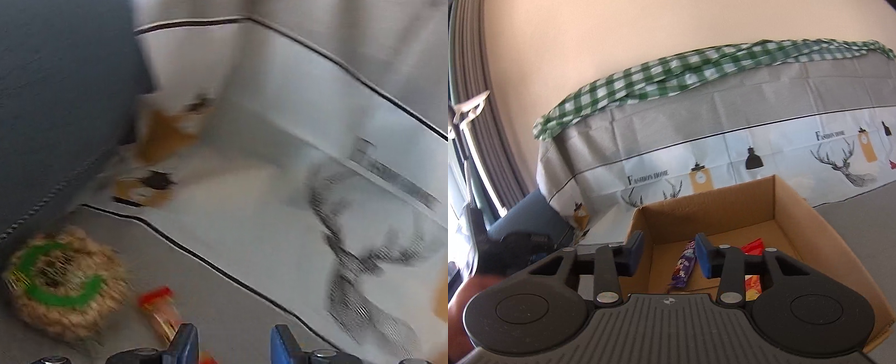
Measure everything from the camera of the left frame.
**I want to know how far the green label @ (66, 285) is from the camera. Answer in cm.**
The camera is 24.3 centimetres from the green label @ (66, 285).

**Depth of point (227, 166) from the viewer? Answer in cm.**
Estimated at 44.9 centimetres.

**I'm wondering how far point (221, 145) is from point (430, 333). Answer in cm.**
It comes to 32.2 centimetres.

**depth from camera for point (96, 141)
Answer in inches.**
The camera is 13.3 inches from point (96, 141).

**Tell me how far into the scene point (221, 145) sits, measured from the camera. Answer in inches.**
Maybe 18.2 inches.

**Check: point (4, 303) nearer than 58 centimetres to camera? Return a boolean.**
true

